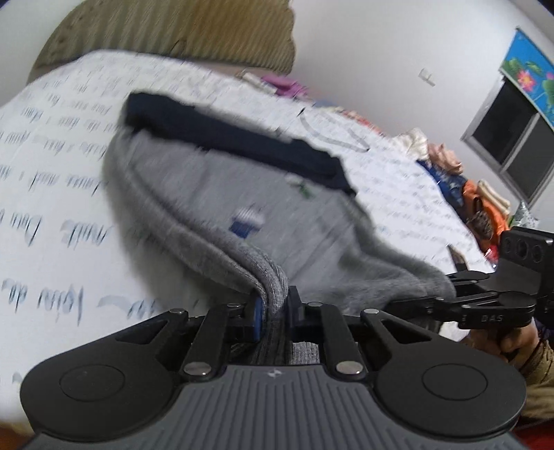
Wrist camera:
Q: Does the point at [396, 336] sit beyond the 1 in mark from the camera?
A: yes
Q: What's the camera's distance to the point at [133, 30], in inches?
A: 26.5 in
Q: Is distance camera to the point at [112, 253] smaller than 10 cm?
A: no
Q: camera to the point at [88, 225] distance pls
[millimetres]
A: 180 mm
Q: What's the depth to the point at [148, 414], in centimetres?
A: 4.0 cm
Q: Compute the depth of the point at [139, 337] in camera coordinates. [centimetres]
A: 7.1 cm
